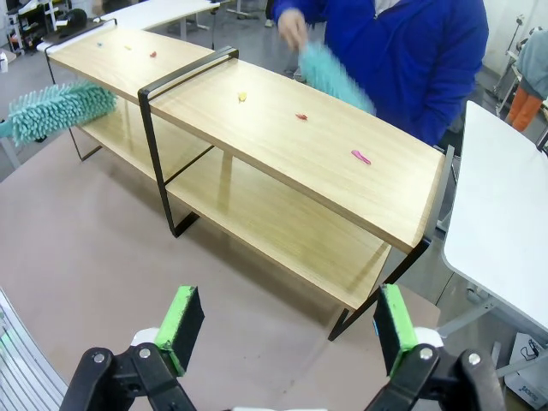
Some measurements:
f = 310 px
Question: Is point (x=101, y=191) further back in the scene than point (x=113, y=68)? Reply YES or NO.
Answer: YES

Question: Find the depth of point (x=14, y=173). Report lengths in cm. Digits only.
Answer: 71.4

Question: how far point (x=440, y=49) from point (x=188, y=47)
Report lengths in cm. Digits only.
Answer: 53.4

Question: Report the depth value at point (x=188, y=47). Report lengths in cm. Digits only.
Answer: 52.7

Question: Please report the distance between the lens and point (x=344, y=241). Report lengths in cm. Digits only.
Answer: 50.7

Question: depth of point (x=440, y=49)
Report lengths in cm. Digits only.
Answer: 54.3

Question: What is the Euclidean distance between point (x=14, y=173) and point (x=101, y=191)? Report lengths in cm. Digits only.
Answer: 36.9

